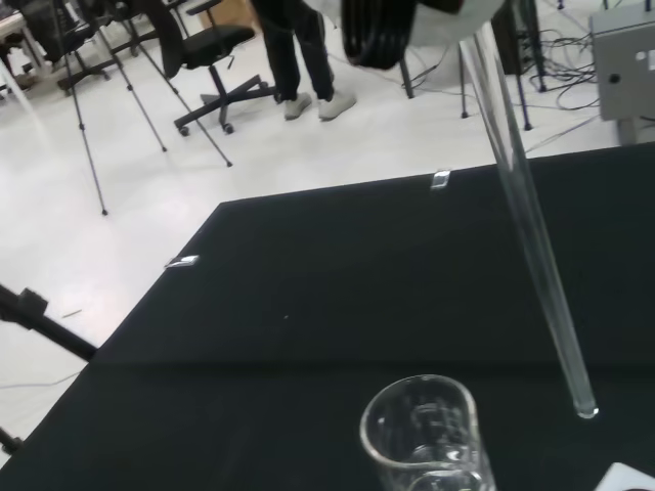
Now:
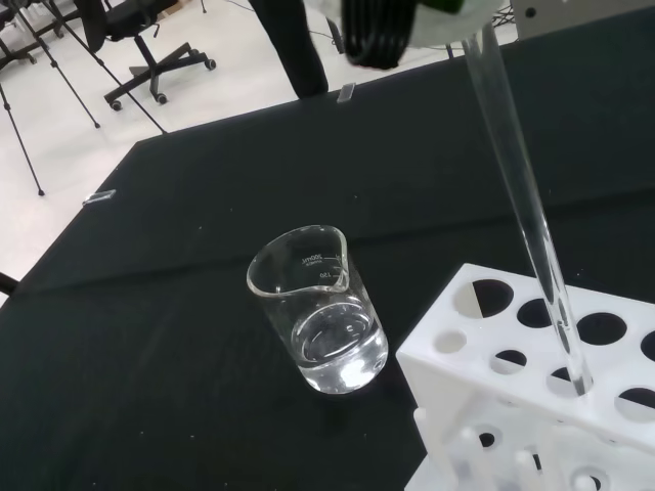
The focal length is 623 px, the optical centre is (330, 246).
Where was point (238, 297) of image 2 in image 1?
[328, 411]
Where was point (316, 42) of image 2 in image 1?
[384, 87]
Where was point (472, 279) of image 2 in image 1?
[628, 487]
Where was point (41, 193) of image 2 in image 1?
[104, 213]
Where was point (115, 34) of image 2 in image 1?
[191, 62]
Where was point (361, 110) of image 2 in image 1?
[458, 202]
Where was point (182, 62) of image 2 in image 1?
[252, 94]
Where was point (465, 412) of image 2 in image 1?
out of view
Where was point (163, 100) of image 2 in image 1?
[229, 130]
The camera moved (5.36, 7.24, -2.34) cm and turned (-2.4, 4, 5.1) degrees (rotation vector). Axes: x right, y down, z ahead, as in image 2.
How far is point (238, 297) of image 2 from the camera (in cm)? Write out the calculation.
Match in image 1: (328, 411)
Lens distortion: small
With the camera's turn undone = (328, 411) rotated by (2.4, -4, -5.1) degrees = (298, 385)
Disparity in y = 385 - 297 = 88 px
Pixels from centre = 385 - 246 = 139 px
Depth = (focal length * move down - pixels from centre * move ahead) / disparity = (623 * 7.24 - 139 * (-2.34)) / 88 = (4510.52 - (-325.26)) / 88 = 4835.78 / 88 = 55.0 cm
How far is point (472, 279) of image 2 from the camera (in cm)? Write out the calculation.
Match in image 1: (628, 487)
Lens distortion: small
With the camera's turn undone = (628, 487) rotated by (2.4, -4, -5.1) degrees = (590, 426)
Disparity in y = 426 - 279 = 147 px
Pixels from centre = 426 - 246 = 180 px
Depth = (focal length * move down - pixels from centre * move ahead) / disparity = (623 * 7.24 - 180 * (-2.34)) / 147 = (4510.52 - (-421.2)) / 147 = 4931.72 / 147 = 33.5 cm
